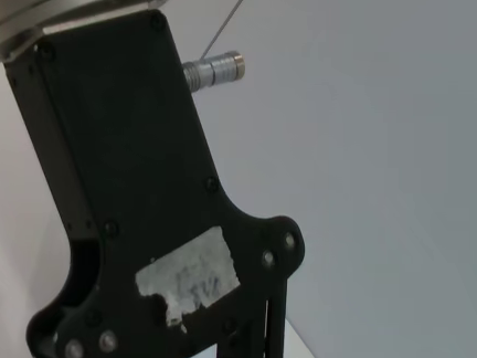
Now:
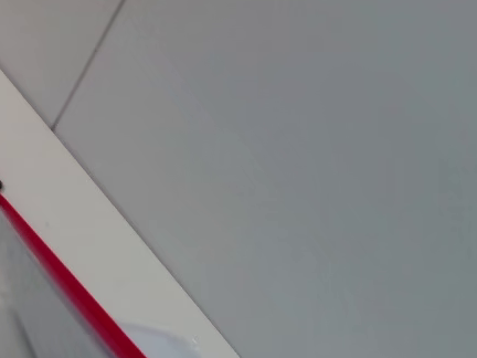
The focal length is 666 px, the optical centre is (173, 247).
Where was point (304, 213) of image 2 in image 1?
[427, 249]
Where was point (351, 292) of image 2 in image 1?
[474, 340]
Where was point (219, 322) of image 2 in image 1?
[319, 352]
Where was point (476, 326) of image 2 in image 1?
out of view
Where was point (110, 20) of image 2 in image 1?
[231, 27]
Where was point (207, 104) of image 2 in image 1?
[327, 122]
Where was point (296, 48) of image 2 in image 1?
[435, 71]
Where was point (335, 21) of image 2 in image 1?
out of view
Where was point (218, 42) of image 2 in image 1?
[346, 58]
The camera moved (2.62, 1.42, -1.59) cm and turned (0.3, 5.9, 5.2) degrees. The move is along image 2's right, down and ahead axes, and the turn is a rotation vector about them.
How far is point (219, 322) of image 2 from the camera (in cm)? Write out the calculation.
In image 1: (319, 352)
Lens distortion: small
Without the rotation = (319, 352) rotated by (-0.3, -5.9, -5.2) degrees = (257, 343)
Parallax in x = 257 − 219 = 38 px
Pixels from centre = 257 − 173 = 84 px
Depth = (focal length × move right − pixels from centre × move ahead) / parallax = (666 × 2.62 − 84 × (-1.59)) / 38 = (1744.92 − (-133.56)) / 38 = 1878.48 / 38 = 49.4 cm
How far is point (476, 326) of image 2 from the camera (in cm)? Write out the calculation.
In image 1: out of view, so can't triangulate
Depth ≈ 39.4 cm
